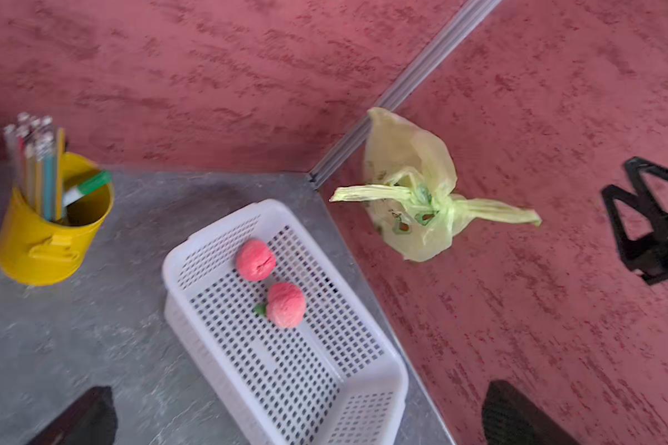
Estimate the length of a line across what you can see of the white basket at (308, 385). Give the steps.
Actual span ≈ 25.3 cm
Edges: (229, 410), (369, 314)
Span in the image = √((369 - 229)² + (410 - 314)²) = 170 px
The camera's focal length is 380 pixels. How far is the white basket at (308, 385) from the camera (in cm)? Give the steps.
Distance = focal length · actual span / span in the image = 380 · 25.3 / 170 = 56.6 cm
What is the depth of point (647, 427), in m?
0.597
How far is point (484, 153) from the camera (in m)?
0.753
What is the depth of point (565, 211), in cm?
66.7
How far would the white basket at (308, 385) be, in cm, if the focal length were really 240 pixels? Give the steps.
Distance = focal length · actual span / span in the image = 240 · 25.3 / 170 = 35.7 cm
